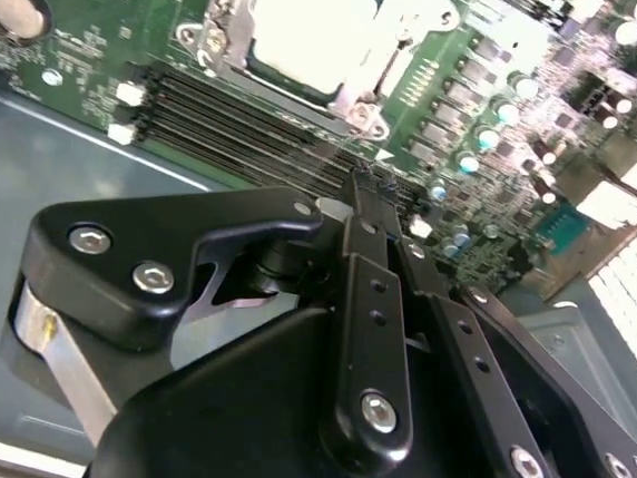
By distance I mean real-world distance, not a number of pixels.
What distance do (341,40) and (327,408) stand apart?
15.4 cm

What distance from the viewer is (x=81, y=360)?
68mm

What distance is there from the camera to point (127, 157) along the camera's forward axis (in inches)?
8.47

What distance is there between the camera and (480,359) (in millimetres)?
85

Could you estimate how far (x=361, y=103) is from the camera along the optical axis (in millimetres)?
194

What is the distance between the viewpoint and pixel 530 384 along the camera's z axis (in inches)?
3.76

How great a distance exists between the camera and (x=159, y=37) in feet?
0.619

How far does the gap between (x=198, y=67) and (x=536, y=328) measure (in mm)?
190

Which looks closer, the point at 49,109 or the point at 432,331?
the point at 432,331

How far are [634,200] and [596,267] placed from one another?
3.5 cm

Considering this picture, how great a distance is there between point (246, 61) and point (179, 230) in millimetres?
125

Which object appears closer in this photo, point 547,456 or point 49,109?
point 547,456

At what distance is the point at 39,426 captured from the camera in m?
0.109

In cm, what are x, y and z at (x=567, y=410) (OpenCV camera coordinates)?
(5.0, 3.4, 8.7)

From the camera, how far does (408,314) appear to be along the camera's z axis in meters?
0.105

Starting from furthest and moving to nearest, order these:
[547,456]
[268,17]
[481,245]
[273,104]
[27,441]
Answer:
1. [481,245]
2. [273,104]
3. [268,17]
4. [27,441]
5. [547,456]

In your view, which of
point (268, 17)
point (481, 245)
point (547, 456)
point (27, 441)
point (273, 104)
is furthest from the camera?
point (481, 245)

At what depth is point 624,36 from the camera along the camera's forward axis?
0.166 meters

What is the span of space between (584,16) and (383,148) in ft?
0.310

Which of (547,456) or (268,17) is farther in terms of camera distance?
(268,17)

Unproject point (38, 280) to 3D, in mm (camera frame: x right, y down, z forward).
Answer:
(-44, 7, 71)

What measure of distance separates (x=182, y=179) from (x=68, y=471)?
142 millimetres

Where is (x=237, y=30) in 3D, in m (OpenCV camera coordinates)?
(-0.033, -0.085, 0.179)
